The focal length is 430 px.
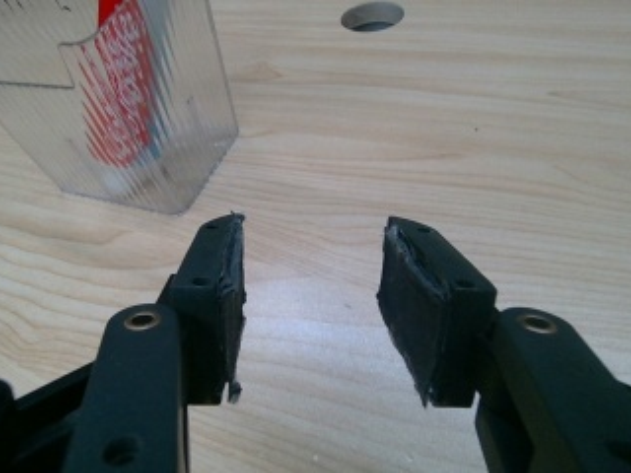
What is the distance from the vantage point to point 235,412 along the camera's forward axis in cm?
16.8

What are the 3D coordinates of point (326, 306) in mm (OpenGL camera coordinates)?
(4, -31, -192)

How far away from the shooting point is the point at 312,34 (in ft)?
1.12

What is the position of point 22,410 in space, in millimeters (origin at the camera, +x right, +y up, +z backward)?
(-42, -25, -58)

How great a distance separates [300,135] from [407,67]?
0.09 m

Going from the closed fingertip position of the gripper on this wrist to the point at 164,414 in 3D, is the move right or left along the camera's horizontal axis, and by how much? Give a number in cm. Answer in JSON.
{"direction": "left", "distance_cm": 1.7}

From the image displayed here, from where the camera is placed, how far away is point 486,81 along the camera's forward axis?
276 millimetres

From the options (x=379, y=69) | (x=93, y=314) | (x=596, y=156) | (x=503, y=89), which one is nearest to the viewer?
(x=93, y=314)

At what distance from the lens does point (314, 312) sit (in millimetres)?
191

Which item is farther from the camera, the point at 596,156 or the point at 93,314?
the point at 596,156

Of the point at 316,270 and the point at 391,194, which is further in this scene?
the point at 391,194

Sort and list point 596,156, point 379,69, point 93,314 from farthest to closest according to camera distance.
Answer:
point 379,69 → point 596,156 → point 93,314

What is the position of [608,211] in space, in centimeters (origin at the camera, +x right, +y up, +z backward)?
(13.3, 1.1, -20.6)

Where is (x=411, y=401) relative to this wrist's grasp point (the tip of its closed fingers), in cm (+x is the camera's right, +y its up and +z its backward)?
(3.6, -5.5, -5.2)

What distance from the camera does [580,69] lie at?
10.69 inches

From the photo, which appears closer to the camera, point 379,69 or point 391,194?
point 391,194

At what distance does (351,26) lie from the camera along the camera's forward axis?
35.4 centimetres

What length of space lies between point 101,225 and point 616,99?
0.982ft

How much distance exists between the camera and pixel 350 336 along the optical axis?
7.19 inches

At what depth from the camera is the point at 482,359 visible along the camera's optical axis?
3.00 inches

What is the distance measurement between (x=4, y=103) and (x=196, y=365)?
0.658 ft

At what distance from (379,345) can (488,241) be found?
72 mm

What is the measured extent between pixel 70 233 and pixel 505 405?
244mm

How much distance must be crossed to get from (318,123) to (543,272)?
6.00 inches

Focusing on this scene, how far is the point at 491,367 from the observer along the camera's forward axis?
7.4cm

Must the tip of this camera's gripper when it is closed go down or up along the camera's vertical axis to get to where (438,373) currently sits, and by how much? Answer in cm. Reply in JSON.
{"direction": "down", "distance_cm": 1.8}

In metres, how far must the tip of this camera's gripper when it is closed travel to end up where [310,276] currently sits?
0.09
